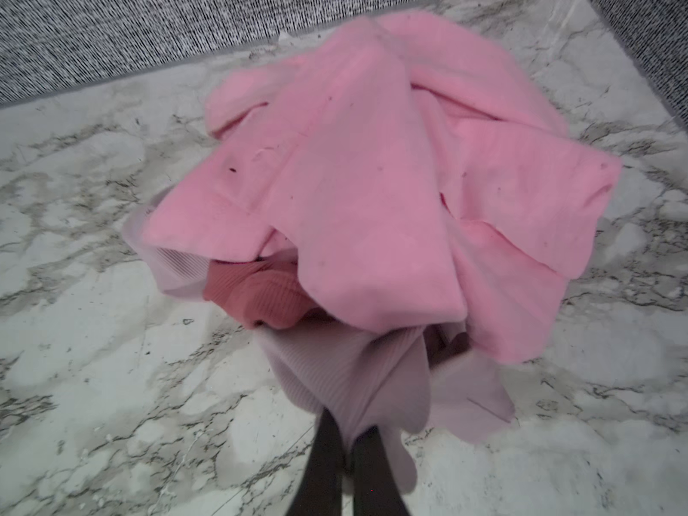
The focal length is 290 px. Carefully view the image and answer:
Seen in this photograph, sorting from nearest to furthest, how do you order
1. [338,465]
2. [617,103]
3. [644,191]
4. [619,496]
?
[338,465] < [619,496] < [644,191] < [617,103]

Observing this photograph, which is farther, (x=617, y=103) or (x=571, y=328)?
(x=617, y=103)

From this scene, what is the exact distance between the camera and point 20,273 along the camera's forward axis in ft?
0.89

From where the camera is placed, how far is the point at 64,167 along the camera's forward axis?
0.30 m

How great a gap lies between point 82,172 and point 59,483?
0.834ft

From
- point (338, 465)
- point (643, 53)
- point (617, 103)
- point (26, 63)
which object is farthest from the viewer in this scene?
point (26, 63)

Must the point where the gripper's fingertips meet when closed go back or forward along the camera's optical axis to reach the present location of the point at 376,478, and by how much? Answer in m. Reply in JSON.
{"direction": "back", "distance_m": 0.033}

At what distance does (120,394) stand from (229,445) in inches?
3.78

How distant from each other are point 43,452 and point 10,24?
1.307ft

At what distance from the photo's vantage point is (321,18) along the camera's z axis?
13.45 inches

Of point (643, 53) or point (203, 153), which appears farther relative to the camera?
point (643, 53)

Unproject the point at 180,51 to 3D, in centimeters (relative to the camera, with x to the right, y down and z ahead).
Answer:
(-20.1, -23.9, 35.3)

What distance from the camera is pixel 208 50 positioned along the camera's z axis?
1.167ft

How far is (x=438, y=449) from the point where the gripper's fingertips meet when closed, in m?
0.14

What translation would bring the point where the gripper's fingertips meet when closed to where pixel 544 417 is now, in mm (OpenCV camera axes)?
(132, 52, 96)

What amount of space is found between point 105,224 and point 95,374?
12.6 centimetres

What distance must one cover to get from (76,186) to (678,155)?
0.55 m

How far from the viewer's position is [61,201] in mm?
289

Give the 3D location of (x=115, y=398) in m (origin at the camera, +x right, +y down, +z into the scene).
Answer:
(-0.172, 0.100, 0.227)

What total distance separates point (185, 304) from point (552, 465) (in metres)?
0.28

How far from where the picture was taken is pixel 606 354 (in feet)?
0.65

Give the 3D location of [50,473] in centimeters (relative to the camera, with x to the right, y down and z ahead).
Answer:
(-20.9, 14.4, 21.7)

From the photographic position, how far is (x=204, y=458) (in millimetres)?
208

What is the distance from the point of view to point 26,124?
1.074 feet

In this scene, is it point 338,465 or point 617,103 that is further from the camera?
point 617,103

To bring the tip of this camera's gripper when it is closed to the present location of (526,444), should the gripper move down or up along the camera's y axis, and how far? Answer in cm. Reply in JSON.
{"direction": "down", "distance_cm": 6.7}

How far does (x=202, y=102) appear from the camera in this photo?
0.31m
